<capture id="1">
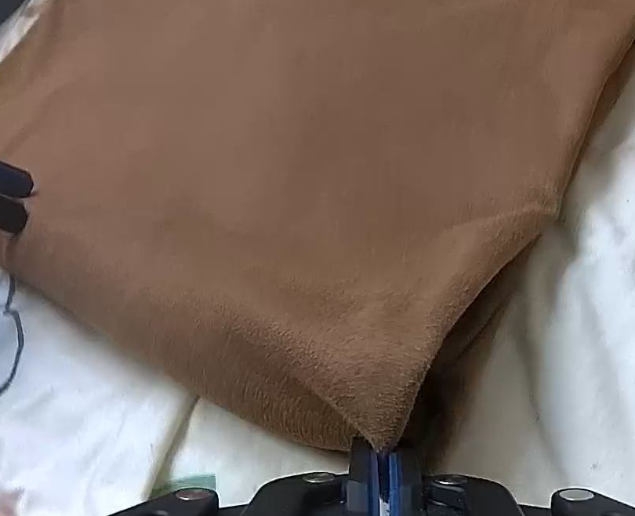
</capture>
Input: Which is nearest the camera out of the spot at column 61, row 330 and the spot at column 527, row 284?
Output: the spot at column 527, row 284
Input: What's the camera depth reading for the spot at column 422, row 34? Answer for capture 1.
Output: 297 mm
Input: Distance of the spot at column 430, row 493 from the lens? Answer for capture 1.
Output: 98 mm
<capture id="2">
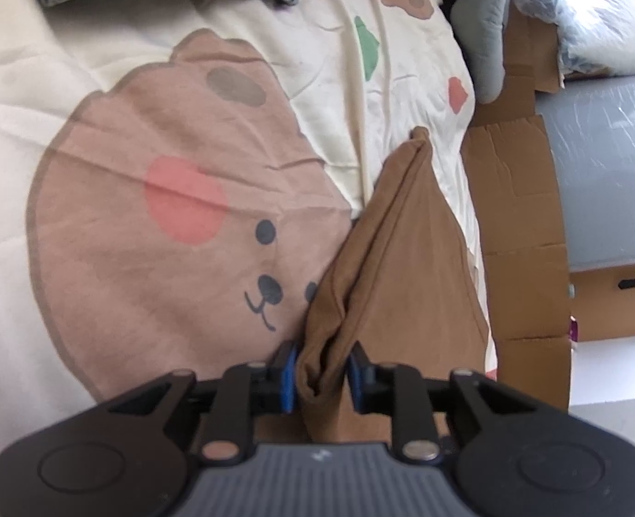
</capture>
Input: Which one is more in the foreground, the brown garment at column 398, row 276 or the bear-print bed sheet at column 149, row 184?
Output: the bear-print bed sheet
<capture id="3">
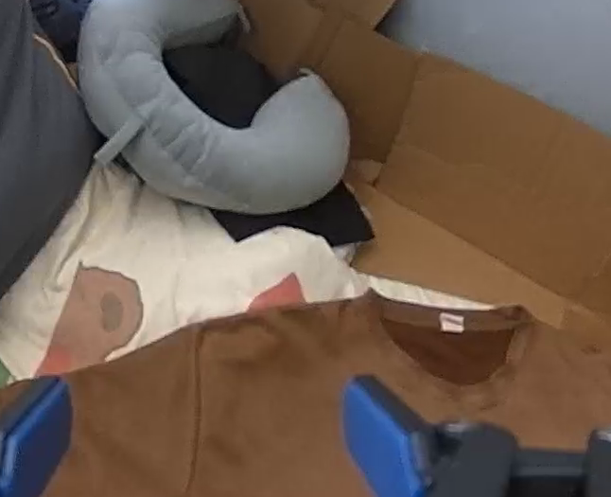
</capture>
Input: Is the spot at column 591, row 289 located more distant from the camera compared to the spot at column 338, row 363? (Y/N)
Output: Y
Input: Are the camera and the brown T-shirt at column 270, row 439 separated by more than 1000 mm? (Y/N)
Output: N
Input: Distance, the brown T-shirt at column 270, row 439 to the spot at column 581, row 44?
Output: 474 mm
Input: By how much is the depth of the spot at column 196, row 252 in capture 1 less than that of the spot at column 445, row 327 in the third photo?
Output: 455 mm
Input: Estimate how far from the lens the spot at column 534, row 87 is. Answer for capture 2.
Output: 561 mm
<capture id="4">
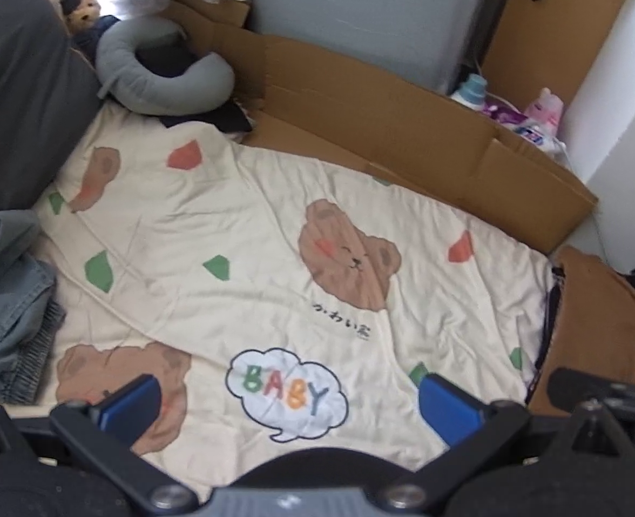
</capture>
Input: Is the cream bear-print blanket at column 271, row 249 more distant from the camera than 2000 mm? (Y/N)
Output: N
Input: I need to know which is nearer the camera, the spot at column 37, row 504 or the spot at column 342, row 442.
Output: the spot at column 37, row 504
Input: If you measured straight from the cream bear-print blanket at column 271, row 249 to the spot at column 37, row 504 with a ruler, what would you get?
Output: 621 mm
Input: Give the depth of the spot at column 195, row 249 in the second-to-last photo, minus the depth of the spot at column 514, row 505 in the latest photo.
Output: 587 mm
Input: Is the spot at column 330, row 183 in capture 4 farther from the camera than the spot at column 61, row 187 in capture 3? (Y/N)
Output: Y
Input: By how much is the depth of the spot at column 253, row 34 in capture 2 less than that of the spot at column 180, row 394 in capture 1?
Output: 70 mm
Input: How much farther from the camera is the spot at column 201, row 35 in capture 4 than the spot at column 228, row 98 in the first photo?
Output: 444 mm
